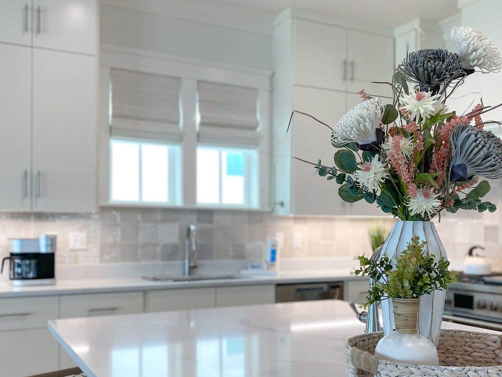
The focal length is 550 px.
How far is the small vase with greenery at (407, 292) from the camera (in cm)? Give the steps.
Edges: (414, 235), (414, 364)
Physical size ≈ 24.8 cm
Size in the image = 364 − 235 = 129 px
Depth = focal length × physical size ÷ size in the image = 550 × 24.8 ÷ 129 = 105.7 cm
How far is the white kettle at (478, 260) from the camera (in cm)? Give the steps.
Edges: (476, 245), (477, 275)
Physical size ≈ 20.5 cm
Size in the image = √((477 − 476)² + (275 − 245)²) = 30 px
Depth = focal length × physical size ÷ size in the image = 550 × 20.5 ÷ 30 = 375.8 cm
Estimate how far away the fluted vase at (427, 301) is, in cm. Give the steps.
Edges: (431, 221), (426, 337)
Physical size ≈ 24.9 cm
Size in the image = √((431 − 426)² + (337 − 221)²) = 116 px
Depth = focal length × physical size ÷ size in the image = 550 × 24.9 ÷ 116 = 118.1 cm
